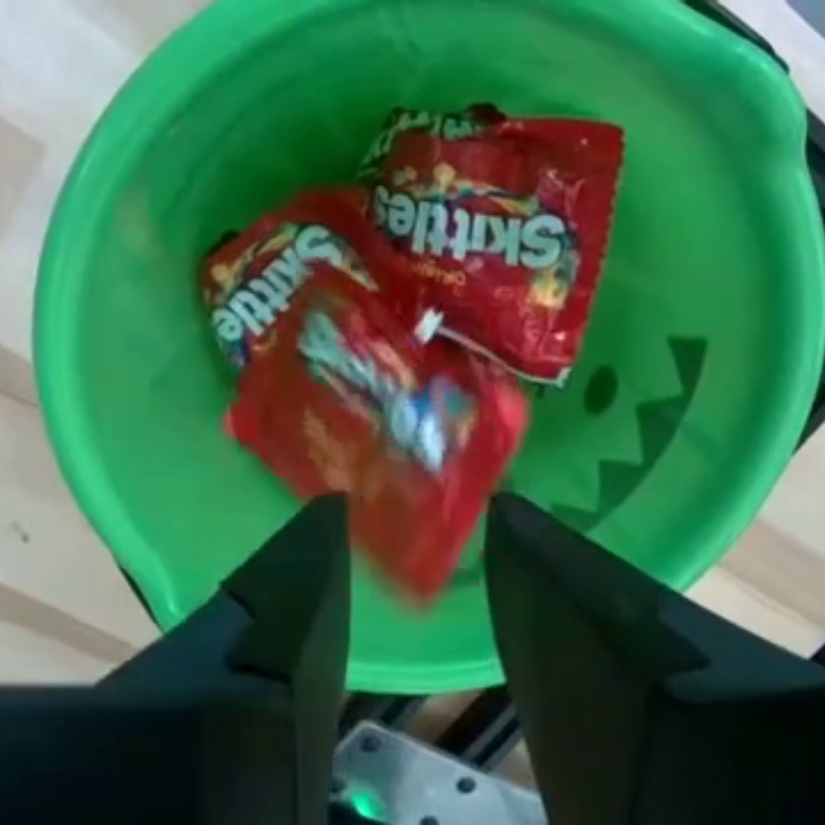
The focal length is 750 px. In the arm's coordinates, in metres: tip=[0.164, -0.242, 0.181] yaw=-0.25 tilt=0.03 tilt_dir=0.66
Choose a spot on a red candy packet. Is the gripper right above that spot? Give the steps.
Red candy packet: at (381, 436)
Spot straight below the gripper: (399, 367)
Offset right in the picture: about -0.005 m
Offset up in the picture: about -0.019 m
Picture right, in the arm's axes = (cos(yaw), sin(yaw)) = (cos(-0.25), sin(-0.25)) = (0.969, -0.247)
Picture up, in the arm's axes = (-sin(yaw), cos(yaw)) = (0.247, 0.969)
Move = offset right * picture right + offset up * picture up = -0.005 * (0.969, -0.247) + (-0.019) * (0.247, 0.969) = (-0.010, -0.017) m
Goal = tip + move = (0.164, -0.242) + (-0.010, -0.017) = (0.154, -0.259) m
Length of the move = sqrt((-0.010)^2 + (-0.017)^2) = 0.01972 m
Lined up (within 0.02 m)? 0.01972 < 0.02, so yes
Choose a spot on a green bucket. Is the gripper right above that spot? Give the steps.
Green bucket: at (736, 299)
Spot straight below the gripper: (399, 367)
Offset right in the picture: about 0.080 m
Offset up in the picture: about 0.019 m
Picture right, in the arm's axes = (cos(yaw), sin(yaw)) = (cos(-0.25), sin(-0.25)) = (0.969, -0.247)
Picture up, in the arm's axes = (-sin(yaw), cos(yaw)) = (0.247, 0.969)
Move = offset right * picture right + offset up * picture up = 0.080 * (0.969, -0.247) + 0.019 * (0.247, 0.969) = (0.082, -0.001) m
Goal = tip + move = (0.164, -0.242) + (0.082, -0.001) = (0.246, -0.243) m
Length of the move = sqrt(0.082^2 + (-0.001)^2) = 0.082 m
Lined up (within 0.02 m)? 0.082 >= 0.02, so no
